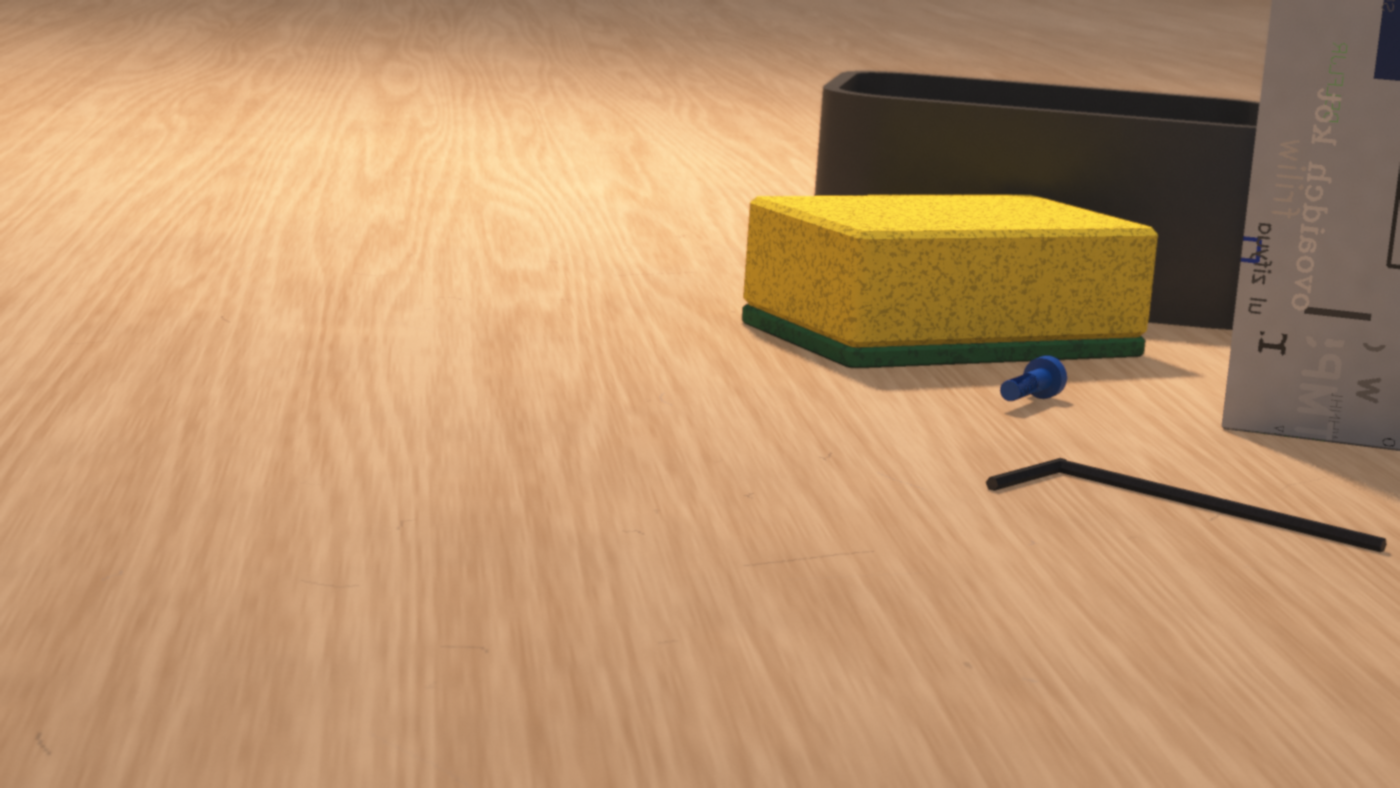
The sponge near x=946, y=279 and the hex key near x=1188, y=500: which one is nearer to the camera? That would be the hex key.
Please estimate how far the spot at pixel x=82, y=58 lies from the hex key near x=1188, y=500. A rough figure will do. I'd say 40 inches.
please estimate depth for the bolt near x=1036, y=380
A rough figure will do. Roughly 25 inches from the viewpoint.
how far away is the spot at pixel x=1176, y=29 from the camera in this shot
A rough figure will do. Maybe 100 inches.
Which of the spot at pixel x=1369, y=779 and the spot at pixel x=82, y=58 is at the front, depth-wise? Pretty sure it's the spot at pixel x=1369, y=779.
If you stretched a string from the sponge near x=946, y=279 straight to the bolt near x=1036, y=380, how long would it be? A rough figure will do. They're about 2 inches apart.
